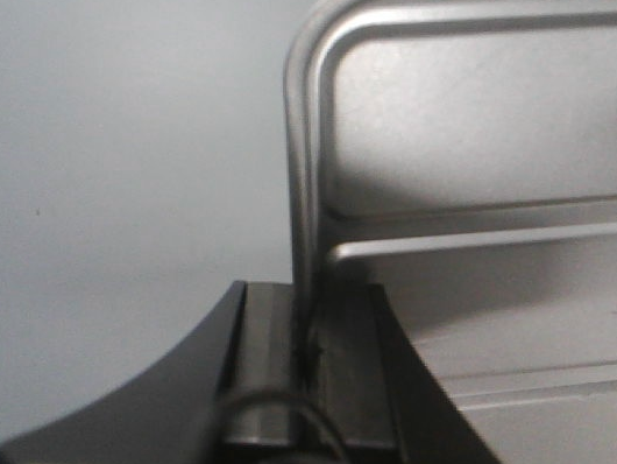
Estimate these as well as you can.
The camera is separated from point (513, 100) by 11 cm.
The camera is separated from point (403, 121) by 11 cm.
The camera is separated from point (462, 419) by 8 cm.
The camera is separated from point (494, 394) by 14 cm.
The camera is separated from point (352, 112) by 11 cm.
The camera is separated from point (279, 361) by 10 cm.
